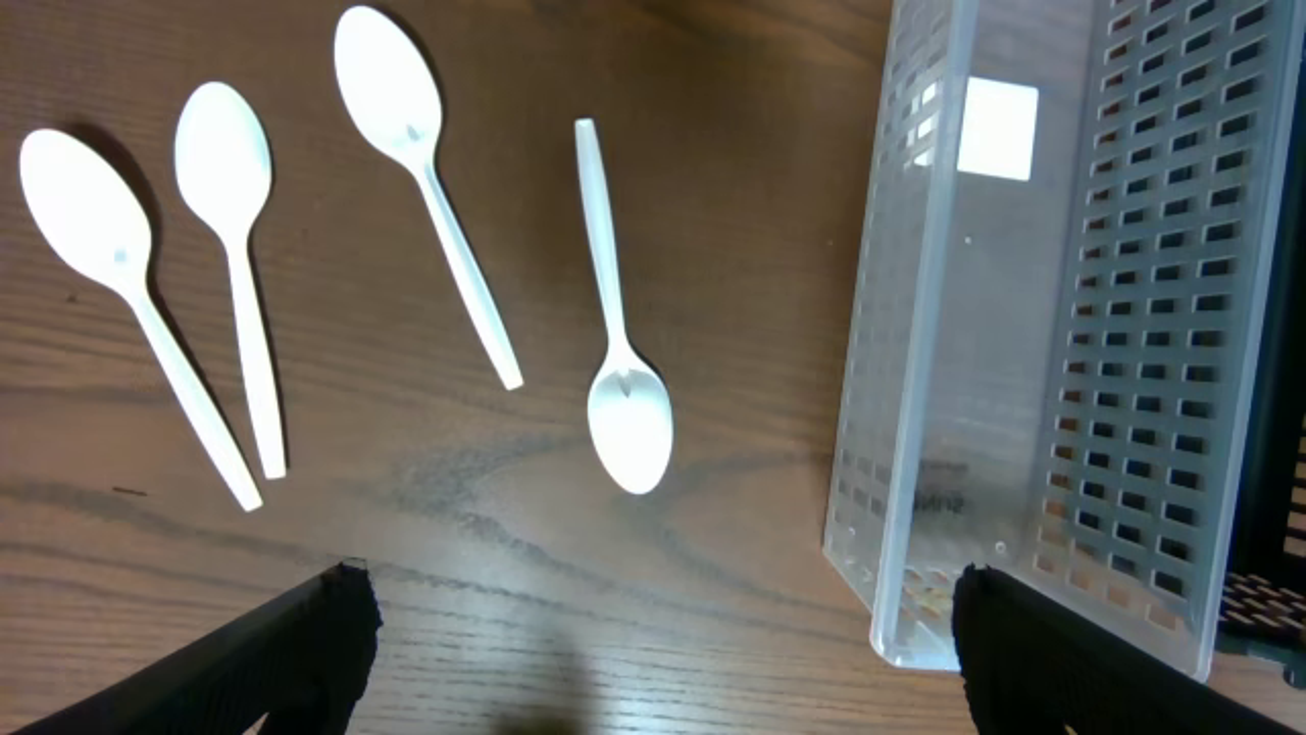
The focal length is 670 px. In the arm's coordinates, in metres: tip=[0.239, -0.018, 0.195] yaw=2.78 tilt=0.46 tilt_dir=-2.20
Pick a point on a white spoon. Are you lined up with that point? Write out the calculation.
White spoon: pixel (633, 425)
Where the gripper would land: (595, 437)
Offset right in the image ≈ 0.017 m
Offset up in the image ≈ 0.006 m
Image right, in the arm's axes = (cos(yaw), sin(yaw)) = (cos(2.78), sin(2.78)) = (-0.935, 0.354)
Image up, in the arm's axes = (-sin(yaw), cos(yaw)) = (-0.354, -0.935)
Move = offset right * image right + offset up * image up = 0.017 * (-0.935, 0.354) + 0.006 * (-0.354, -0.935) = (-0.018, 0.000) m
Target = tip + move = (0.239, -0.018) + (-0.018, 0.000) = (0.221, -0.018) m
Distance to move = sqrt((-0.018)^2 + 0.000^2) = 0.018 m
Lined up (within 0.02 m)? 0.018 < 0.02, so yes
